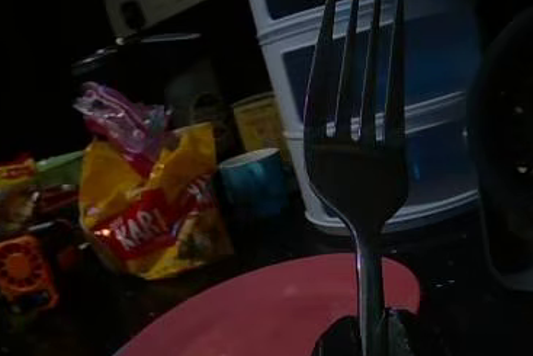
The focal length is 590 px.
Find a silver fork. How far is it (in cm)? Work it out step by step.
Position in the image: (357, 173)
Endpoints: (309, 179), (406, 177)
Size in the image = √((406 − 309)² + (179 − 177)²) = 97 px
Real size ≈ 2.2 cm
Distance = focal length × real size ÷ size in the image = 590 × 2.2 ÷ 97 = 13.4 cm
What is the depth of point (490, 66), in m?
0.380
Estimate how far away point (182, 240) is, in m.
0.625
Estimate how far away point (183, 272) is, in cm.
63.5
